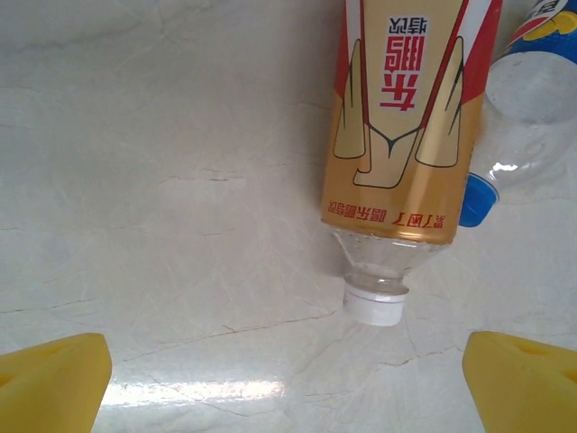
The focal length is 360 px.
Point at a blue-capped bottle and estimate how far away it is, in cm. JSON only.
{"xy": [532, 90], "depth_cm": 19.1}
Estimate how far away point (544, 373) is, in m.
0.067
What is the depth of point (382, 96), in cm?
14.4
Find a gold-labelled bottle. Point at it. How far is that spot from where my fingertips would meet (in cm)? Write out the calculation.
Where the fingertips would meet: at (286, 351), depth ≈ 9.3 cm
Gold-labelled bottle: at (406, 118), depth ≈ 14.2 cm
Forward = object depth - fingertip depth = 14.2 - 9.3 = 4.9 cm
Right of the fingertips ≈ 4.8 cm
Down from the fingertips ≈ -7.5 cm
Distance = sqrt(forward^2 + right^2 + down^2) = sqrt(4.9^2 + 4.8^2 + (-7.5)^2) = 10.2 cm
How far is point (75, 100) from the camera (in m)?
0.148
